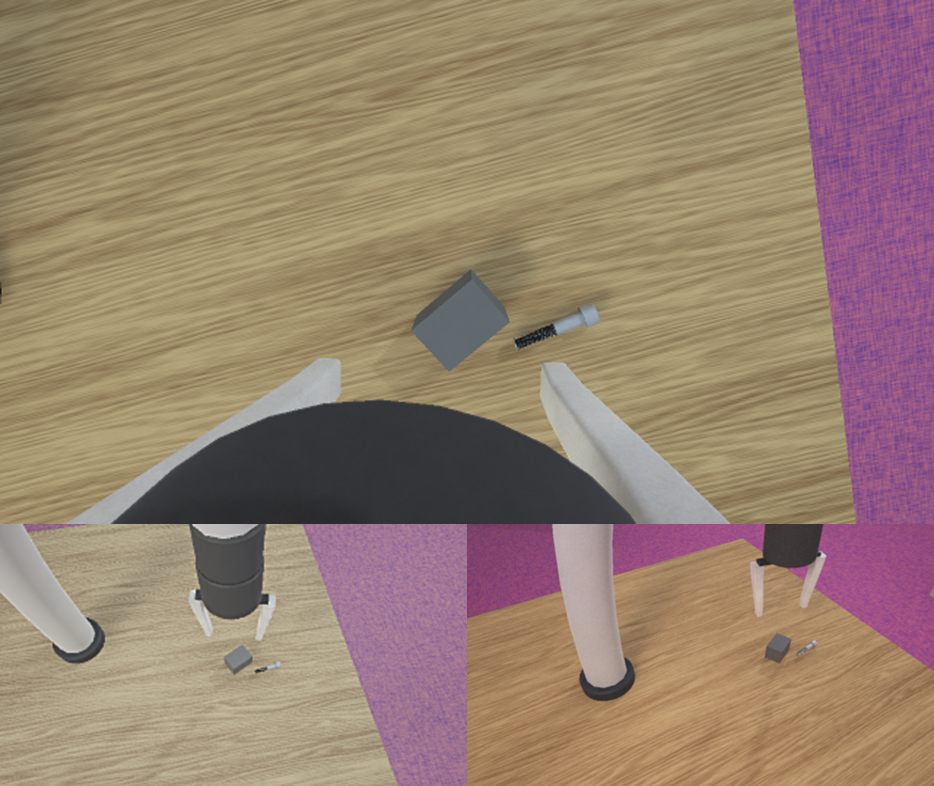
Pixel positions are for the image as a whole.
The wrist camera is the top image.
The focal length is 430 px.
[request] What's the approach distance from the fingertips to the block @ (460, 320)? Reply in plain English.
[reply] Along the tool axis, the block @ (460, 320) sits beyond the tool tip by 0.070 m.
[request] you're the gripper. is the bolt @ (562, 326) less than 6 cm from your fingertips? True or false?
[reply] False.
